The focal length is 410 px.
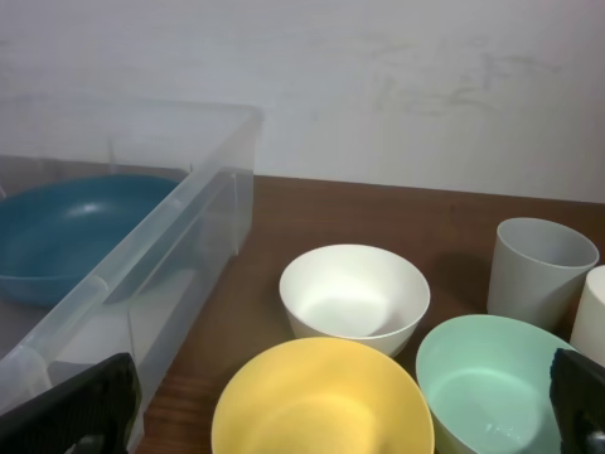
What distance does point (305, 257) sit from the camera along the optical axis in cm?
35.5

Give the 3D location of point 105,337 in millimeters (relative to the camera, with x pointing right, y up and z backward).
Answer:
(-93, -52, -202)

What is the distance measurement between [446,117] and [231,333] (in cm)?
40.6

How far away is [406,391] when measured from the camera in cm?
24.3

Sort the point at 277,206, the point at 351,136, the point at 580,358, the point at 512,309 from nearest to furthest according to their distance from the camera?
the point at 580,358
the point at 512,309
the point at 277,206
the point at 351,136

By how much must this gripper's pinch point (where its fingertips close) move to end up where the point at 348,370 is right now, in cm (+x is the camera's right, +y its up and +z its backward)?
(2.4, -6.1, -17.6)

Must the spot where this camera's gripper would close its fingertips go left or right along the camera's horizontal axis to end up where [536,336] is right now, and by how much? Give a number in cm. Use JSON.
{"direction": "right", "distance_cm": 16.0}

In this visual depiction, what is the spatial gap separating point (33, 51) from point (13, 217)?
1.049 feet

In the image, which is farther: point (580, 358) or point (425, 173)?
point (425, 173)

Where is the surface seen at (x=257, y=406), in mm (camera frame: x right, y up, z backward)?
(-27, -112, -258)

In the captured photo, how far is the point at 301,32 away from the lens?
53.0 centimetres

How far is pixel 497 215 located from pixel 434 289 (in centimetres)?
20.7

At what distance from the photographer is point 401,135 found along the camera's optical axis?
1.874 feet

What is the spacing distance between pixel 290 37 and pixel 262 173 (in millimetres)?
200

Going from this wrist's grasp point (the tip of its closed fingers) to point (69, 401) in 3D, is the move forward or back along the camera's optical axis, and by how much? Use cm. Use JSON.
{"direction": "back", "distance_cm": 1.9}

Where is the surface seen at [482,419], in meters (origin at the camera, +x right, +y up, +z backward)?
(0.122, -0.131, -0.268)

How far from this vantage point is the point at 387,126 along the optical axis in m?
0.57

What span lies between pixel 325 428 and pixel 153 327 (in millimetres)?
128

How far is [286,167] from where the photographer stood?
62.6 cm

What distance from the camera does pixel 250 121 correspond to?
0.40 m

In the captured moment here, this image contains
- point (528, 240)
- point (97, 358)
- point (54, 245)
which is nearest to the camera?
point (97, 358)

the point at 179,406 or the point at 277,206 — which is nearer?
the point at 179,406

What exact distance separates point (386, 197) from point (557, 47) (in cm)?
28.6

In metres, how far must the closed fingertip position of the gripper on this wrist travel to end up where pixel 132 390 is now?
0.05

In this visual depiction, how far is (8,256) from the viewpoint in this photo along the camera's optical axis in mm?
401

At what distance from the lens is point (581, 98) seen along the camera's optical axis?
0.51 metres

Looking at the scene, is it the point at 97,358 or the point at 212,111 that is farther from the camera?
the point at 212,111
